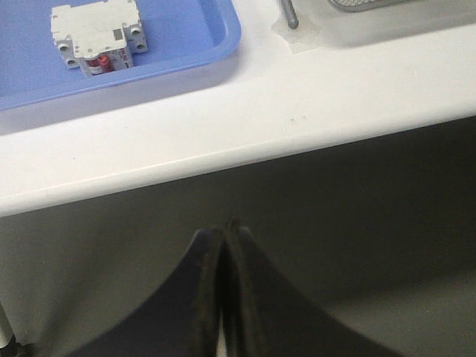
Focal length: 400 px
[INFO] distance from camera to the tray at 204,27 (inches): 16
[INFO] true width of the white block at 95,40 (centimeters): 8
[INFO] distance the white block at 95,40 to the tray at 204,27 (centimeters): 11
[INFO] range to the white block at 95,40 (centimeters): 35
